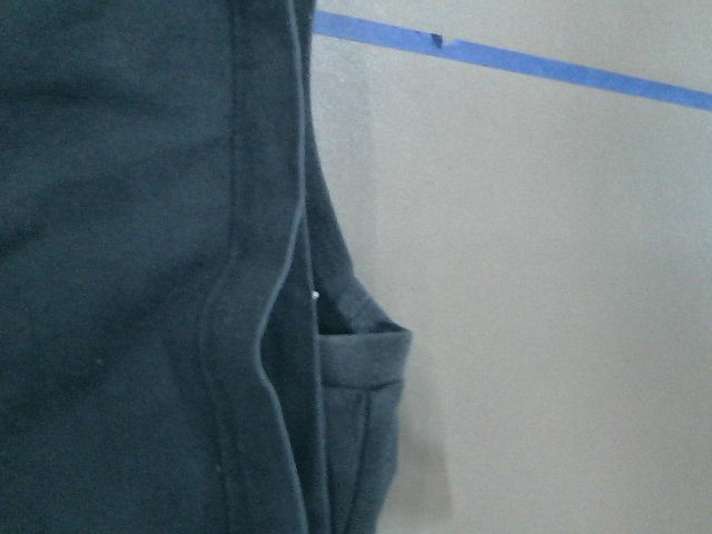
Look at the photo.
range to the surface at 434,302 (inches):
7.3
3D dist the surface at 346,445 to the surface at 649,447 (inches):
5.3
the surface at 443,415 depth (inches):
7.0
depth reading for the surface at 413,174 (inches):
7.5
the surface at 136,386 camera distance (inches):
5.5
